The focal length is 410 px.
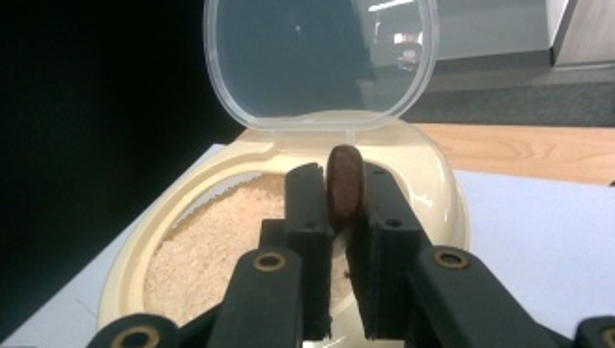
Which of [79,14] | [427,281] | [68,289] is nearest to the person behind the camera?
[427,281]

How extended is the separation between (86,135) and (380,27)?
3.620ft

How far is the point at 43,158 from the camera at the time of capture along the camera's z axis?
1.03 metres

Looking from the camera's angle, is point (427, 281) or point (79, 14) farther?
point (79, 14)

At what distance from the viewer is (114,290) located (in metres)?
0.21

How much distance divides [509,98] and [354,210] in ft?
5.65

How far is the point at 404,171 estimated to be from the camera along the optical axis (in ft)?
0.65

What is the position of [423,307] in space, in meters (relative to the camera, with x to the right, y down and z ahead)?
(0.019, 0.022, 0.069)

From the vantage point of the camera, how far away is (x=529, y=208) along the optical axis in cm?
34.1

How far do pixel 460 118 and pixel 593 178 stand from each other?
4.343 ft

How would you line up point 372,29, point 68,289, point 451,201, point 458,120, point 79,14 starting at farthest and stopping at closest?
point 458,120
point 79,14
point 68,289
point 372,29
point 451,201

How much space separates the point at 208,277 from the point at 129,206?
3.667 feet

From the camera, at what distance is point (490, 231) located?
0.34m

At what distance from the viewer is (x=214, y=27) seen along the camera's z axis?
276 millimetres

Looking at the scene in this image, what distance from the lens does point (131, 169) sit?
1.20 meters

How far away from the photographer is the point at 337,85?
0.23 meters

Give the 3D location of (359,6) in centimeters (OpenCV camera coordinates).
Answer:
(2.6, -8.4, 20.5)

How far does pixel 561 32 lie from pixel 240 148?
1865mm

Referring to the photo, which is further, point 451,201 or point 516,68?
point 516,68

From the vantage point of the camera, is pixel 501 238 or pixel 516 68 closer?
pixel 501 238

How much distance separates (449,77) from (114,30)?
141.6cm

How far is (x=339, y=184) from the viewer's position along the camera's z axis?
3.58 inches

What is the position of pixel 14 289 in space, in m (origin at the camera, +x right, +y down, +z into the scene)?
(-0.758, 0.297, 1.024)
